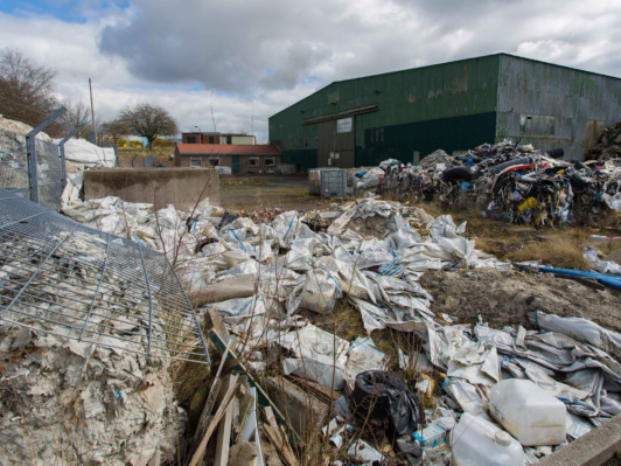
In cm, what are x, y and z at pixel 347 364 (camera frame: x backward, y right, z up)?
(-284, 27, -96)

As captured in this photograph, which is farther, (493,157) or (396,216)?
(493,157)

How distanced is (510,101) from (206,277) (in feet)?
59.5

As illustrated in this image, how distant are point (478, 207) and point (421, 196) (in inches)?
79.5

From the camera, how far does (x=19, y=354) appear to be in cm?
141

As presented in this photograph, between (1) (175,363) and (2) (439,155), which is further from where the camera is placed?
(2) (439,155)

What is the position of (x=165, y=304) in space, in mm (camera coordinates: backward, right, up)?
(-1873, -690, -339)

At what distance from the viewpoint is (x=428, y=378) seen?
8.87ft

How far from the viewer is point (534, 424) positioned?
7.09 ft

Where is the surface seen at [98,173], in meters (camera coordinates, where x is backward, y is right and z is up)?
(-8.18, -4.38, 1.23)

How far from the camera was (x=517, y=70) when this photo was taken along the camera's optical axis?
1758cm

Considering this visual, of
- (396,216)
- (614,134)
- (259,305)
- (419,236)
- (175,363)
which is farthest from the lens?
(614,134)

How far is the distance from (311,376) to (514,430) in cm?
123

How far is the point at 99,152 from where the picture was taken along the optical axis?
1305cm

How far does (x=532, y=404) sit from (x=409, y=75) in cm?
2159

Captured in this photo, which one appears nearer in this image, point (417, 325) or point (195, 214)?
point (417, 325)

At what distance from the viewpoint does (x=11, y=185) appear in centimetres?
538

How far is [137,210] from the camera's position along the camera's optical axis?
718cm

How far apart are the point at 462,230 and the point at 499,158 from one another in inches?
237

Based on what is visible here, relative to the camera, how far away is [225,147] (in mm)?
34971

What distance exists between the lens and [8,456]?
1360 mm

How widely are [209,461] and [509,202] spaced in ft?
27.1

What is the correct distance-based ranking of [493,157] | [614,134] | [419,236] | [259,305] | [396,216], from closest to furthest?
[259,305] < [419,236] < [396,216] < [493,157] < [614,134]
